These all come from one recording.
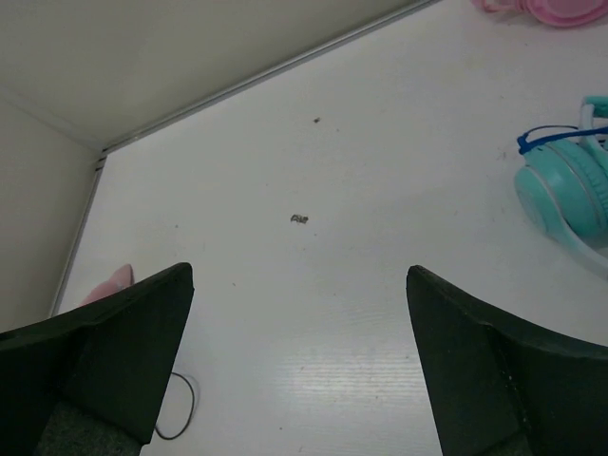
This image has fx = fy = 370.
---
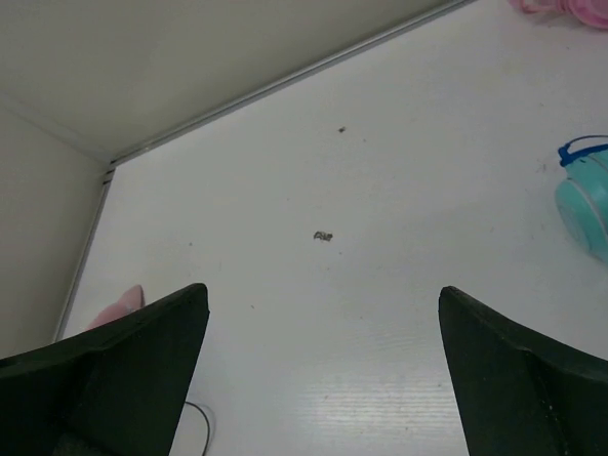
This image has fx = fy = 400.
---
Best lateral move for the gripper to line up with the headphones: right.
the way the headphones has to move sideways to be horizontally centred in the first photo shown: left.
